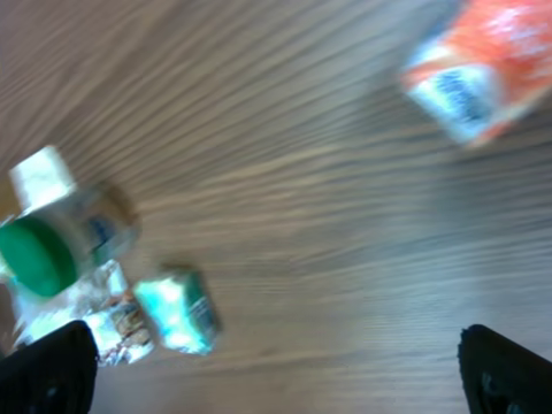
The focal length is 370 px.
The estimated depth of pixel (153,47) from the camera is 25.3 centimetres.
As the crow flies, pixel (406,253) to pixel (153,47) is 21.6 centimetres.
Pixel (436,349) lies at roughly 25.5 centimetres from the camera.
The depth at pixel (299,306) is 29.5 centimetres.
The nearer to the camera, of pixel (531,234) and pixel (406,253), is pixel (531,234).
The distance between the lens and pixel (416,202) is 21.7 centimetres.
